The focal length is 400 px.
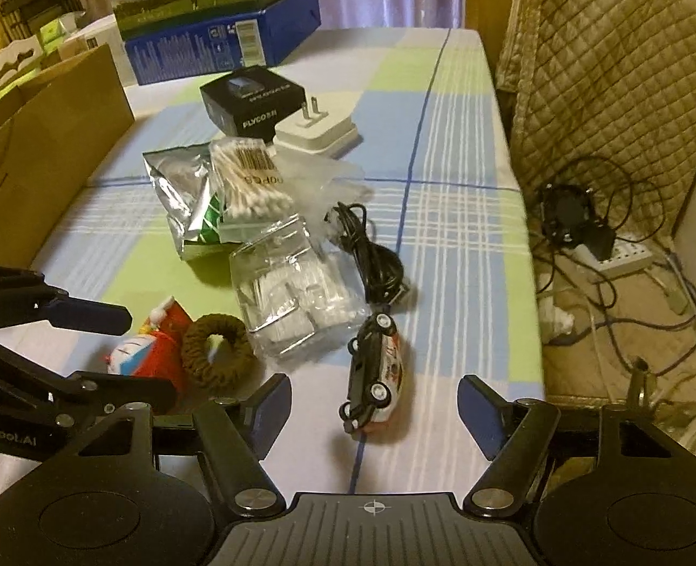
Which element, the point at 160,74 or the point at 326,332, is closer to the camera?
the point at 326,332

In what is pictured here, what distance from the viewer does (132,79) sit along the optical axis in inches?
23.13

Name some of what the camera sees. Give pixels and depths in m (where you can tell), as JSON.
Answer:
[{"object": "toy car", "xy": [374, 371], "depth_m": 0.186}, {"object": "cardboard box", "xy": [34, 143]}, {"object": "power strip", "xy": [629, 251], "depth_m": 0.602}, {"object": "quilted chair", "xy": [617, 73], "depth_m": 0.489}]

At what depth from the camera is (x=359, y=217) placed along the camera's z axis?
0.30 m

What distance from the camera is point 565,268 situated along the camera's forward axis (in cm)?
62.2

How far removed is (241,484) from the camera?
62 millimetres

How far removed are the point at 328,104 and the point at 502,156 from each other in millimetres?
203

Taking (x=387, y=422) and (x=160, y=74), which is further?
(x=160, y=74)

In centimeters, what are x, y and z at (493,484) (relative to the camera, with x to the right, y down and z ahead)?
(2.4, 3.4, 5.9)

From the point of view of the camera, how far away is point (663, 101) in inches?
18.94

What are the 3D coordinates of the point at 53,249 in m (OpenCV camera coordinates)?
(-0.301, -0.035, 0.332)

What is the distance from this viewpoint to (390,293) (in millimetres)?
231

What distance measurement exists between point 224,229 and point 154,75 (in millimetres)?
516

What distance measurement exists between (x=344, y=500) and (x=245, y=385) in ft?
0.56

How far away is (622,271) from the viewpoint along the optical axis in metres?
0.60

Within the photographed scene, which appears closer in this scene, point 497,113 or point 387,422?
point 387,422

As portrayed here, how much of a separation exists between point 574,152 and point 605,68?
0.17 metres

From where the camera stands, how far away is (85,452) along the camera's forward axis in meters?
0.06
